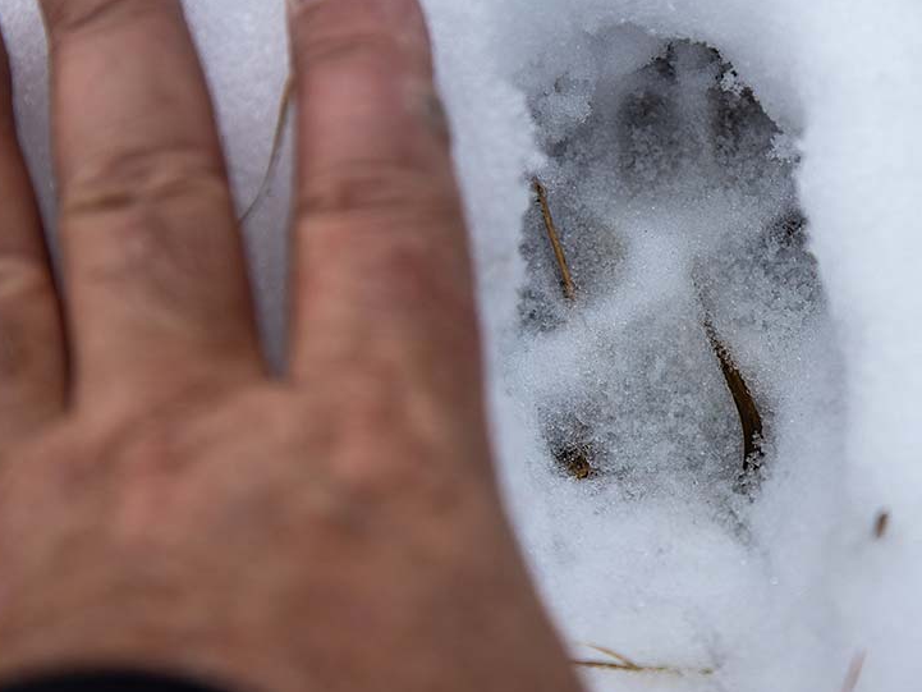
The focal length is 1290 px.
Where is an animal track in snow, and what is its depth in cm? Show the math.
Location: (668, 274)
Endpoints: (659, 44), (673, 486)
Size in pixels = √((673 − 659)² + (486 − 44)²) = 442 px
Physical size ≈ 7.7 cm
Distance from the camera = focal length × physical size / size in pixels = 1290 × 7.7 / 442 = 22.5 cm
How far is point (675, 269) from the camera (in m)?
0.228
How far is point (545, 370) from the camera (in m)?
0.221
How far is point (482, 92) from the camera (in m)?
0.207
